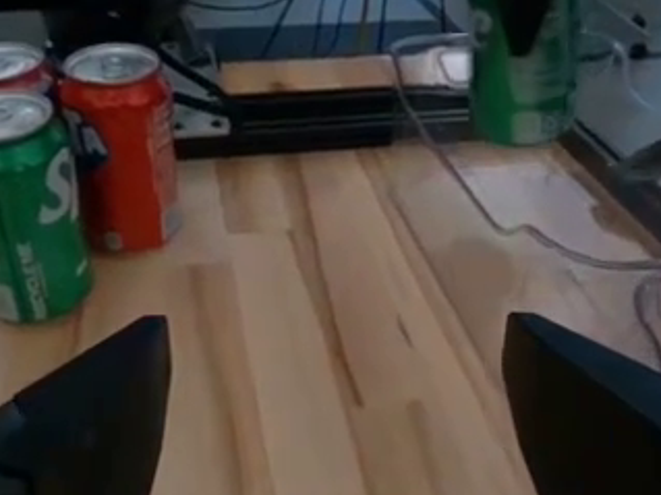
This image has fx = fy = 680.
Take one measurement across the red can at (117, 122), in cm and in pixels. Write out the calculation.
Physical size ~ 12.9 cm
Edge pixels: (112, 43), (126, 252)
Apparent size = sqrt((126 - 112)**2 + (252 - 43)**2) = 209 px
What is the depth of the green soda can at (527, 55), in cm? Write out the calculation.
Physical size ~ 6.1 cm
Edge pixels: (475, 55), (579, 55)
Apparent size = 579 - 475 = 104 px
Distance = focal length * physical size / apparent size = 680 * 6.1 / 104 = 39.9 cm
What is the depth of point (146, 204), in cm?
41.7
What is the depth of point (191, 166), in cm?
53.1
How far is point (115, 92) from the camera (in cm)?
37.3
